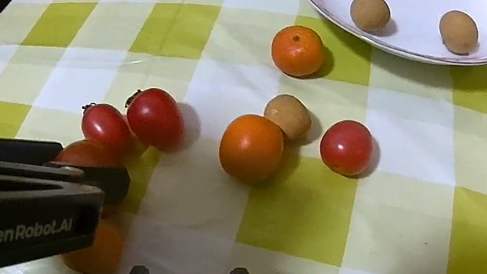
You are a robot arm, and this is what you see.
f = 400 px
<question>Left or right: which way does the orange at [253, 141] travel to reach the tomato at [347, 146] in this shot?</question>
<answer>right</answer>
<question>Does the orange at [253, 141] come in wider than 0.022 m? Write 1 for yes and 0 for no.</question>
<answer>1</answer>
